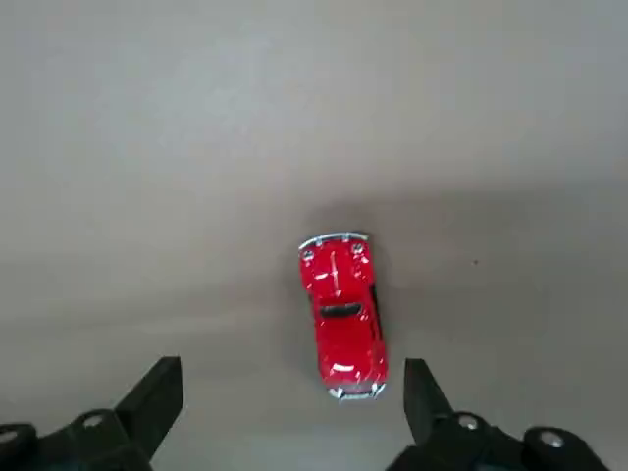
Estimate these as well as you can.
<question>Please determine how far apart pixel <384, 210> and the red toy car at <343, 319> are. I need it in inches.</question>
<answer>2.9</answer>
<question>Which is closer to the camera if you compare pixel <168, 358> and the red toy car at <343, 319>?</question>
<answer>pixel <168, 358></answer>
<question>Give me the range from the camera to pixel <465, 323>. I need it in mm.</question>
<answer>260</answer>
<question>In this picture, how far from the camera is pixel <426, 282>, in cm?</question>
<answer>25.6</answer>
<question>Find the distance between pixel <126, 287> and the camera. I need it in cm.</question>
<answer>27.8</answer>
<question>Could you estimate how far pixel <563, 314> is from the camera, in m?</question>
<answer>0.251</answer>
